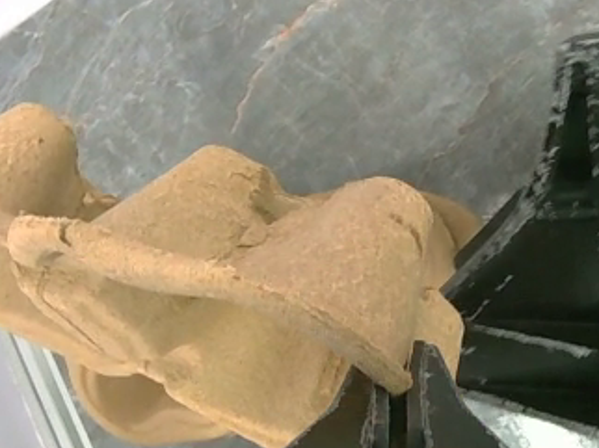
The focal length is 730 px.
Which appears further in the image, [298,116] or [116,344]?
[298,116]

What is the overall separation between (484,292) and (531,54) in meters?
0.258

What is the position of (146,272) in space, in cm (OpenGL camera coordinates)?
(-2.6, -0.9, -13.3)

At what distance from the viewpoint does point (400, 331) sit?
129mm

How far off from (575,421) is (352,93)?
0.303 metres

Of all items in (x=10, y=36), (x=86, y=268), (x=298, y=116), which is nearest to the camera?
(x=86, y=268)

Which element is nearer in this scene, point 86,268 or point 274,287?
point 274,287

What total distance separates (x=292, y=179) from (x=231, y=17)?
0.114 m

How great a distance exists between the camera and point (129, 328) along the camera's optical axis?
0.155 m

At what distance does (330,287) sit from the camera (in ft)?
0.410

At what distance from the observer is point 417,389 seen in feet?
0.380

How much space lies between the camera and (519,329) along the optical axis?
0.191 meters

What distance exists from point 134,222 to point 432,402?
0.248ft

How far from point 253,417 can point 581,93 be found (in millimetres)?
101

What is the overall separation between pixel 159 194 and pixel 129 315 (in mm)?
26

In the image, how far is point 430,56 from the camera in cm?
43.3

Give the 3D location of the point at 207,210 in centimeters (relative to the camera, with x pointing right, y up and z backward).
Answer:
(-1.9, 0.3, -16.0)

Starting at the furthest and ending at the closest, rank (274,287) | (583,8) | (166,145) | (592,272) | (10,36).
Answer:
(10,36)
(166,145)
(583,8)
(592,272)
(274,287)

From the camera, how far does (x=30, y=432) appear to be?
544 mm

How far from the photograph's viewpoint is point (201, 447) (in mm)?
478

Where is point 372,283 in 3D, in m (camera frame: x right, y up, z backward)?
(0.013, -0.011, -0.129)

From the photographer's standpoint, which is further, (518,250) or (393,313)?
(518,250)

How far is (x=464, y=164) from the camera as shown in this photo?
0.421m
